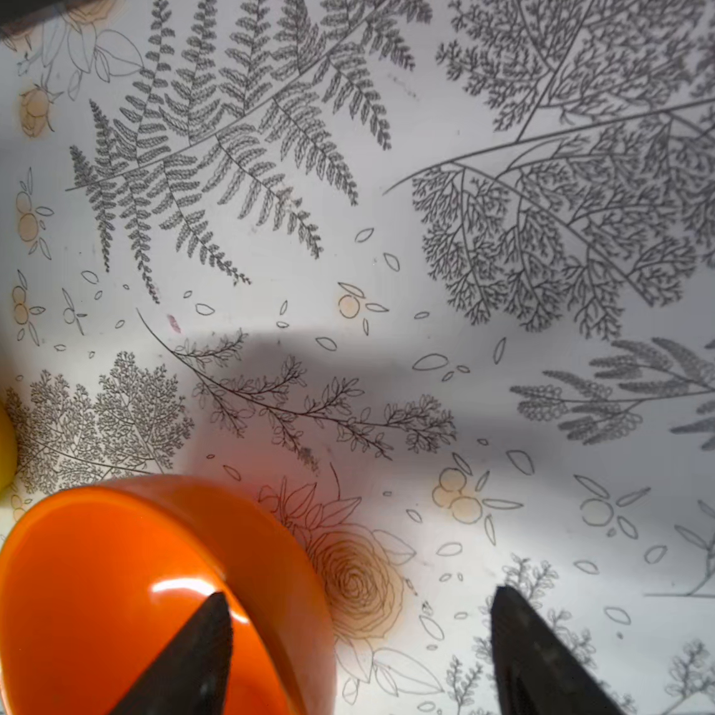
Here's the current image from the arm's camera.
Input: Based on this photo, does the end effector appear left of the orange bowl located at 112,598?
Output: no
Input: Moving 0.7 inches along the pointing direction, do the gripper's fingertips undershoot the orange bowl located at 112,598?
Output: yes
